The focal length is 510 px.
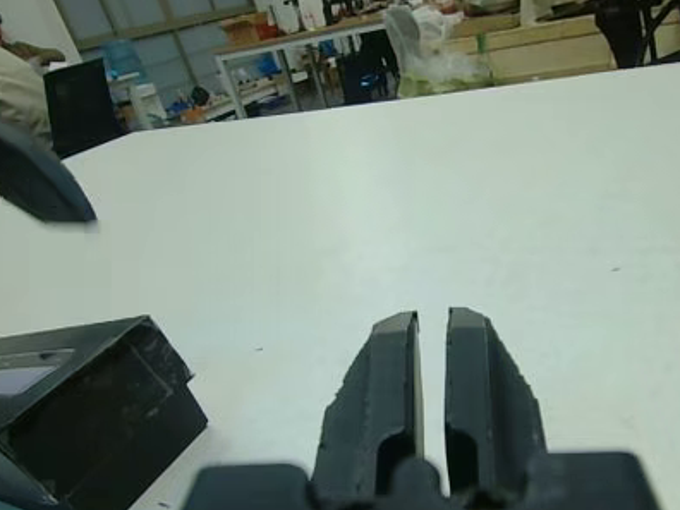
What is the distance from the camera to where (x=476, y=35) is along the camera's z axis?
2643 millimetres

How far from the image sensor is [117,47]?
4.592 meters

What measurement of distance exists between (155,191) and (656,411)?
20.11 inches

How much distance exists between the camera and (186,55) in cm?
499.7

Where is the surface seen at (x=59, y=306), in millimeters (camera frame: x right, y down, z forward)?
(-169, 34, 343)

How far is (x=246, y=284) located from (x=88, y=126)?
89.39 inches

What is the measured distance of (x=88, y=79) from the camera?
7.596ft

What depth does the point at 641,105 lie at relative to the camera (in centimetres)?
40.0

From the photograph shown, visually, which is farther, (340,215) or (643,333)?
(340,215)

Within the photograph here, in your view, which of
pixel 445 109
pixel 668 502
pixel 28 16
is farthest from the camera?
pixel 28 16

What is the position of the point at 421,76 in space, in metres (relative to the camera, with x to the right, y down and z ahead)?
(0.388, -0.823, 2.521)

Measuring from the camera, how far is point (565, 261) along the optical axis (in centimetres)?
22.1

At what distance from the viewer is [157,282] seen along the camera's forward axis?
0.335 meters

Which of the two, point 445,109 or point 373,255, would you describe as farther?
point 445,109

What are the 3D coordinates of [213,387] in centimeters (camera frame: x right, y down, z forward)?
(-5.1, 5.4, 21.2)

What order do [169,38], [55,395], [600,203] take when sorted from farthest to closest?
[169,38] → [600,203] → [55,395]

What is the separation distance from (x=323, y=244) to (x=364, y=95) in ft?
14.053

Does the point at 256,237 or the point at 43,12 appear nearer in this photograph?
the point at 256,237

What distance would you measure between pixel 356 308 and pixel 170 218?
0.264 metres

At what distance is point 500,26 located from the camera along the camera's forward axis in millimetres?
2625

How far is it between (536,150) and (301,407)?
27.8cm

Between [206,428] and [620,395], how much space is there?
143 mm

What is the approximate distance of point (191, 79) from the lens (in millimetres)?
5034
